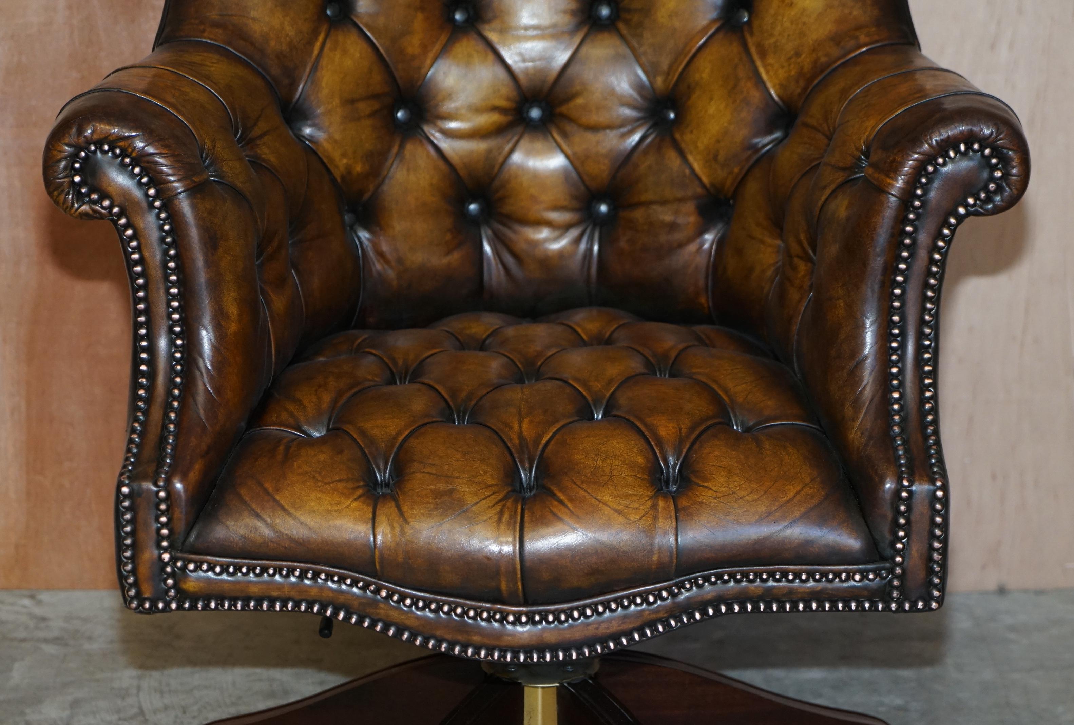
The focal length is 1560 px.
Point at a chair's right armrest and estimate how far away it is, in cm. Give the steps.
Pixel: (198, 269)
Edge pixels: (163, 608), (206, 46)
Size in the image = sqrt((206 - 163)^2 + (608 - 46)^2) = 564 px
Real size ≈ 43.2 cm
Distance from the camera = focal length * real size / size in the image = 1560 * 43.2 / 564 = 119.5 cm
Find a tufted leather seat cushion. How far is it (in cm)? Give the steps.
Pixel: (536, 458)
Edge pixels: (225, 469), (831, 458)
Size in the image = sqrt((831 - 225)^2 + (469 - 458)^2) = 606 px
Real size ≈ 46.1 cm
Distance from the camera = focal length * real size / size in the image = 1560 * 46.1 / 606 = 118.7 cm
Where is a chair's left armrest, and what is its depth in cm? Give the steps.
Pixel: (895, 279)
Edge pixels: (895, 596), (903, 47)
Size in the image = sqrt((903 - 895)^2 + (596 - 47)^2) = 549 px
Real size ≈ 41.7 cm
Distance from the camera = focal length * real size / size in the image = 1560 * 41.7 / 549 = 118.5 cm
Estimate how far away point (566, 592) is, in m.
1.145
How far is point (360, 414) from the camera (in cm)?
123.3
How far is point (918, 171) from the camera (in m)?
1.159
